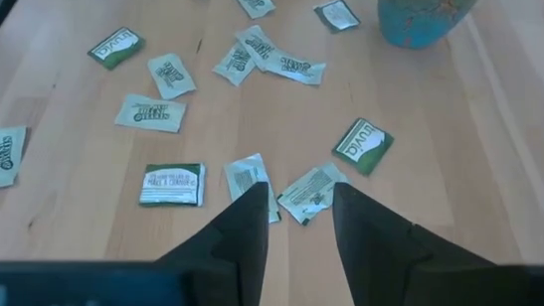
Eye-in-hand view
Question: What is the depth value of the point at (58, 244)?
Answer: The point at (58, 244) sits about 24.8 cm away.

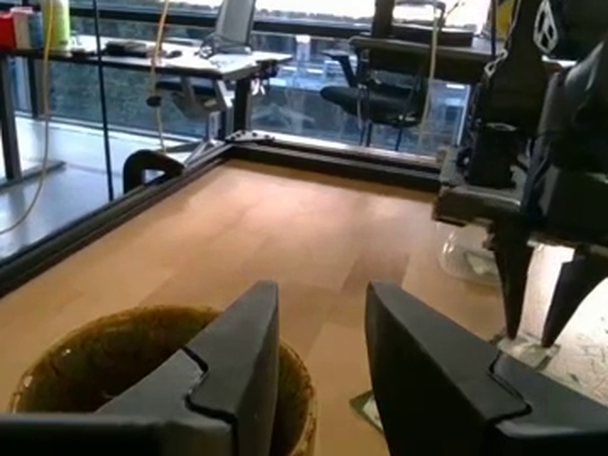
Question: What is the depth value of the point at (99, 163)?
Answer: The point at (99, 163) sits about 278.0 cm away.

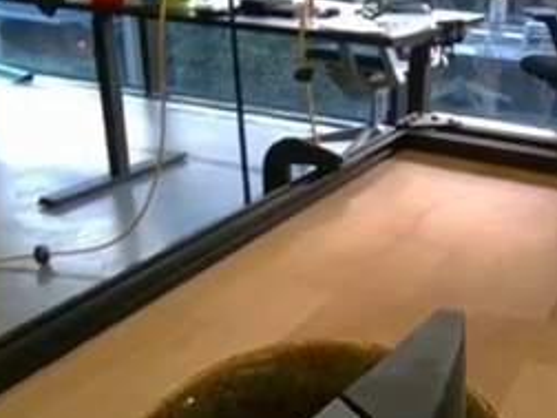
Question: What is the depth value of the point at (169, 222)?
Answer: The point at (169, 222) sits about 243.1 cm away.

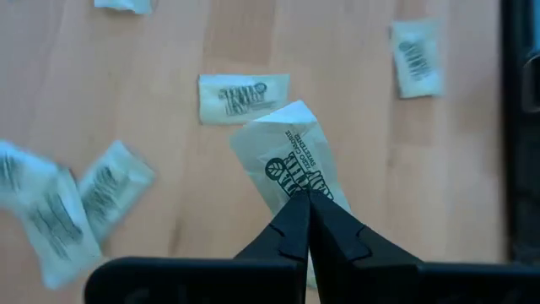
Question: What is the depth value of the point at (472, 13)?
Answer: The point at (472, 13) sits about 22.5 cm away.

